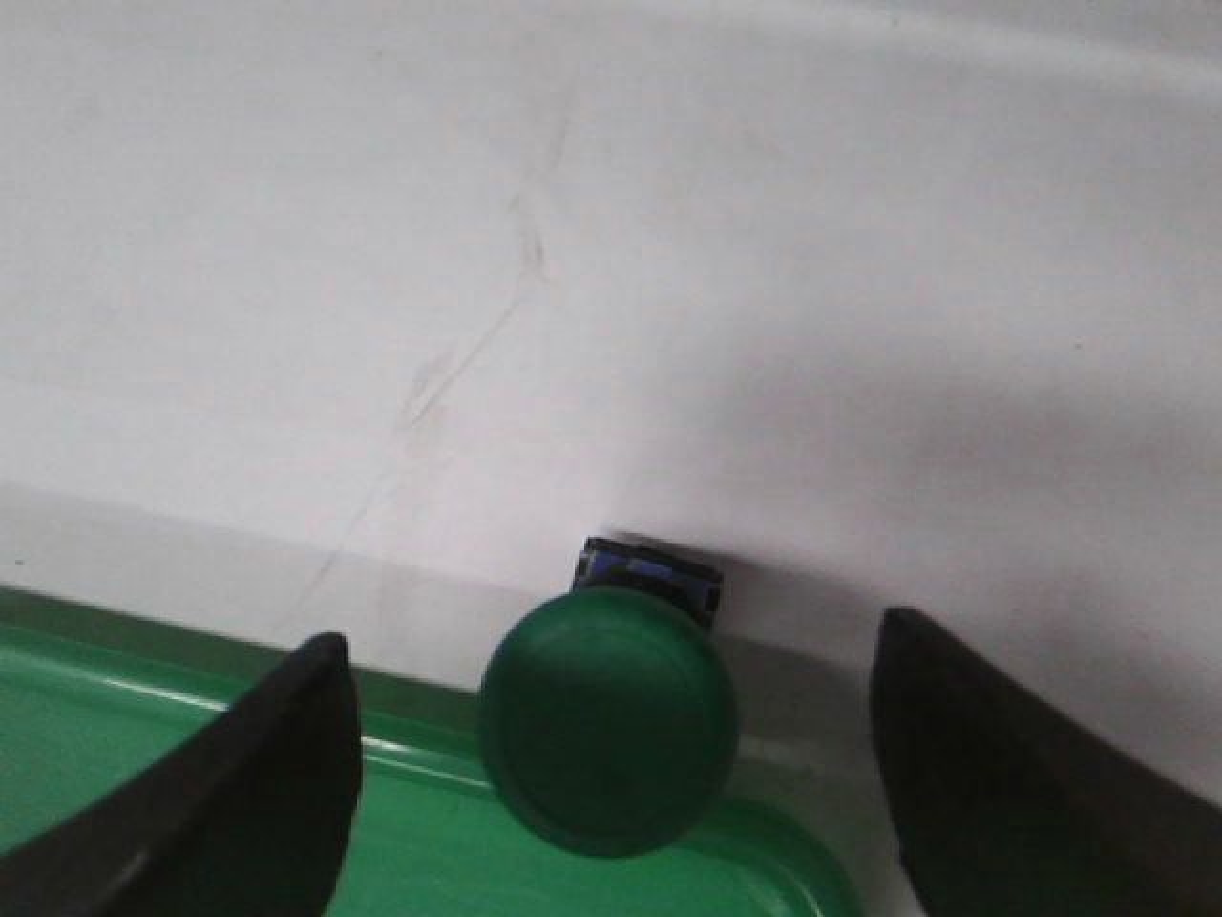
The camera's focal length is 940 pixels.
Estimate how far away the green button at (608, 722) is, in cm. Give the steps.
Real span ≈ 3.9 cm
Endpoints: (608, 587), (608, 854)
Span in the image = 854 − 587 = 267 px
Distance = focal length × real span ÷ span in the image = 940 × 3.9 ÷ 267 = 13.7 cm
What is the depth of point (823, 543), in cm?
21.3
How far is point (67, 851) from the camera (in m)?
0.071
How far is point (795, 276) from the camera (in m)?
0.215
